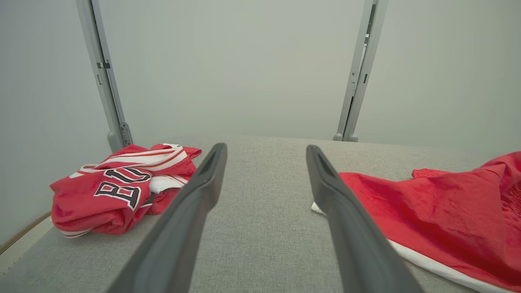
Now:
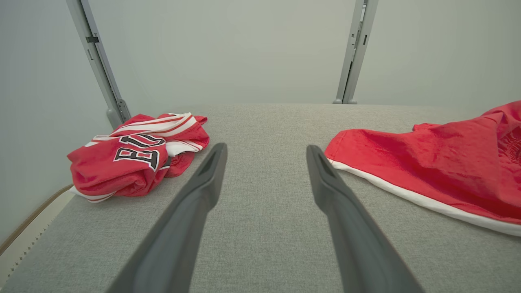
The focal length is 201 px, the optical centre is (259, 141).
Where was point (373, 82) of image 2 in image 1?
[374, 119]
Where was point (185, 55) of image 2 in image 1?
[190, 85]
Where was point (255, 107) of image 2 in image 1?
[252, 140]
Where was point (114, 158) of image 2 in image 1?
[94, 193]
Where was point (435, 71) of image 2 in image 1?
[436, 111]
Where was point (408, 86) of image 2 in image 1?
[409, 124]
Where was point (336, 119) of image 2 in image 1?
[332, 159]
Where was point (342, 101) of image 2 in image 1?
[342, 137]
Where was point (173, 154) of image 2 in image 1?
[157, 191]
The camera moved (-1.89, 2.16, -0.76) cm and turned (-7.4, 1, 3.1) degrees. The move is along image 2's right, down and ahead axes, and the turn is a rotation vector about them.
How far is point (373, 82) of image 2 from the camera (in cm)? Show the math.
Same point in image 1: (374, 119)
Lens distortion: small
Corrected for the turn = (374, 119) rotated by (7.4, -1, -3.1) degrees = (370, 86)
Shift in y = 86 − 82 = 4 px, too small to triangulate
Depth ≈ 84.0 cm
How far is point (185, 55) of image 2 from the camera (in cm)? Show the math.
Same point in image 1: (190, 85)
Lens distortion: small
Corrected for the turn = (190, 85) rotated by (7.4, -1, -3.1) degrees = (179, 60)
Shift in x = 179 − 185 = -6 px, too small to triangulate
Depth ≈ 77.8 cm
